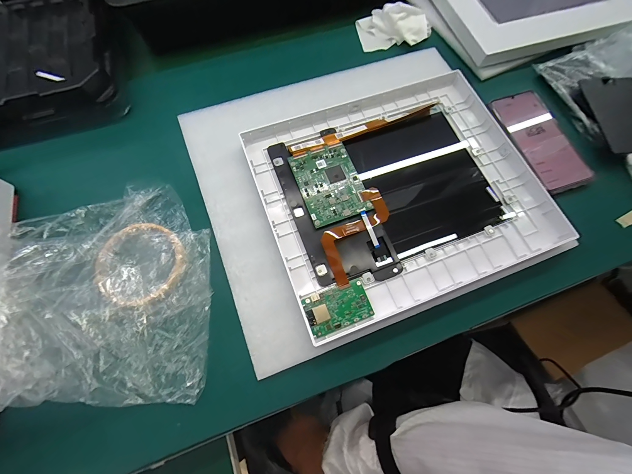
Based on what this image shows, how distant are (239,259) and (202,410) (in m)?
0.145

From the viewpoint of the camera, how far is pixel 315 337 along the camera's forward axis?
0.267m

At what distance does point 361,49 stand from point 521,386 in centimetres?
58.2

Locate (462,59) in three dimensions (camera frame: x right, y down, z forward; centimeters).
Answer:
(21.4, -26.0, 40.5)

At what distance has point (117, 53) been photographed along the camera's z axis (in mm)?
376

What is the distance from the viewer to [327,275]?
11.40 inches

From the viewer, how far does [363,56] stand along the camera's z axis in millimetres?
414

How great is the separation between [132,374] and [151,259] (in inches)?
4.25

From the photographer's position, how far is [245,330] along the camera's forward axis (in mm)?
276

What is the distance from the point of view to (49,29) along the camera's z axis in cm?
37.6

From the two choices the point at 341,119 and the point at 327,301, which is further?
the point at 341,119

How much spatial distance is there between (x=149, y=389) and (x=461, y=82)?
496mm

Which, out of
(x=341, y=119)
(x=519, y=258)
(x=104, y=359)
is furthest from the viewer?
(x=341, y=119)

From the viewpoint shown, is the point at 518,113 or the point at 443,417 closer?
the point at 443,417

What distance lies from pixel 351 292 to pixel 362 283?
0.57 inches

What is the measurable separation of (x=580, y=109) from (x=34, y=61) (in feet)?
2.300

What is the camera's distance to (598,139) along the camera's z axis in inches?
13.64

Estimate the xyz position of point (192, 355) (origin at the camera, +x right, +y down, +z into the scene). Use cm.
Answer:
(-12.0, 11.5, 26.8)

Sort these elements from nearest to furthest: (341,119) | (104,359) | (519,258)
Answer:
(104,359) < (519,258) < (341,119)

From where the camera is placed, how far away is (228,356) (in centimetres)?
26.8

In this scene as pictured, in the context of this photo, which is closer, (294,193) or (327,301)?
(327,301)

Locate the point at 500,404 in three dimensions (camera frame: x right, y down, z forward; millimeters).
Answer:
(267, 243, 404)

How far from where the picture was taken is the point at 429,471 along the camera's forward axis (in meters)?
0.270
